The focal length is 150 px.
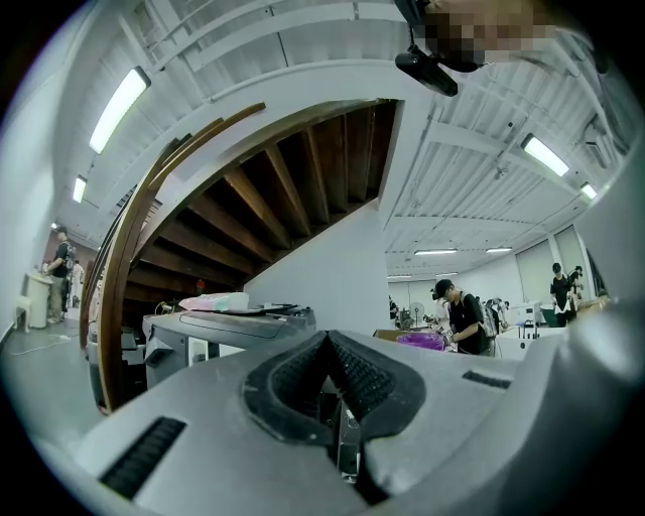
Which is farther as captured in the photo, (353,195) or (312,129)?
(353,195)

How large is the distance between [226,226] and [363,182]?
1.426 m

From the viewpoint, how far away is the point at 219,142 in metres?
0.814

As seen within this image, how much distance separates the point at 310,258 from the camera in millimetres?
1842

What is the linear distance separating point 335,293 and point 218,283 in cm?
140.6

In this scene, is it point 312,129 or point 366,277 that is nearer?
point 312,129

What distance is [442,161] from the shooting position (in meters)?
1.359

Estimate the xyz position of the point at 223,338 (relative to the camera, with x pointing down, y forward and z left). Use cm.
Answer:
(24.2, 37.1, 29.7)

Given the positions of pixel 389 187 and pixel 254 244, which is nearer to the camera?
pixel 254 244

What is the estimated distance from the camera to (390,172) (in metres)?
1.374

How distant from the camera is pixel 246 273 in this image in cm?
174.0

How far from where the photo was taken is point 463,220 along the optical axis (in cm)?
239.6

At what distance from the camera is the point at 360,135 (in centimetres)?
104.0

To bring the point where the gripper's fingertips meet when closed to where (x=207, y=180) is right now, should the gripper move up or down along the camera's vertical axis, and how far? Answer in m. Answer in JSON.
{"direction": "up", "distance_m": 0.469}

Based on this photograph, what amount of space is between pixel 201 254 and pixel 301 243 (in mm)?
1104

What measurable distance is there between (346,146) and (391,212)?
1314mm

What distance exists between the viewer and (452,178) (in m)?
1.570

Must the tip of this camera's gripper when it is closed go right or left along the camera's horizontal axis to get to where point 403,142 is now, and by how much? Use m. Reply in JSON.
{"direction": "right", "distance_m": 0.673}

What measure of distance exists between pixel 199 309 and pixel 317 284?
1.342m

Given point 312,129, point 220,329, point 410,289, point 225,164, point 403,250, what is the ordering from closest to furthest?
1. point 220,329
2. point 225,164
3. point 312,129
4. point 403,250
5. point 410,289

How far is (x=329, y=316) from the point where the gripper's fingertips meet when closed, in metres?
1.692

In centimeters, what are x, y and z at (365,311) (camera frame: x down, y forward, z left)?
(63.8, 166.1, -47.9)

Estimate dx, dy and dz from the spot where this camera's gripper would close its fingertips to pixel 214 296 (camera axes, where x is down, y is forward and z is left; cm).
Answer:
(11.7, 44.4, 47.2)

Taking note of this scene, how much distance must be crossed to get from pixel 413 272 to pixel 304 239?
446.7 cm

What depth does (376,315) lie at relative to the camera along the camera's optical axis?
164.3 centimetres

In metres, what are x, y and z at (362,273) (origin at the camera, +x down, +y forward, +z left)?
(0.203, 1.775, -0.460)

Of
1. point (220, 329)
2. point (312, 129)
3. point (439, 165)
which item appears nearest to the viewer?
point (220, 329)
